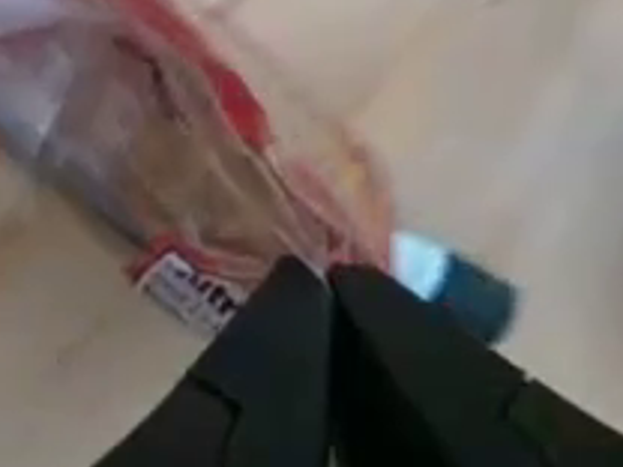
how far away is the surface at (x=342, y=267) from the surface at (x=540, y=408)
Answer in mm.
35 millimeters.
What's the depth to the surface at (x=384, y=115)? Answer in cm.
27.6 centimeters.
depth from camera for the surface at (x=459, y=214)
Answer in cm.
27.9 centimeters.
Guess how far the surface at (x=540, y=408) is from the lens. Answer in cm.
7.3 centimeters.
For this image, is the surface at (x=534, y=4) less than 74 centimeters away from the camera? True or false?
True.
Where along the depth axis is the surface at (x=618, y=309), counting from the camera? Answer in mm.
298 millimeters.
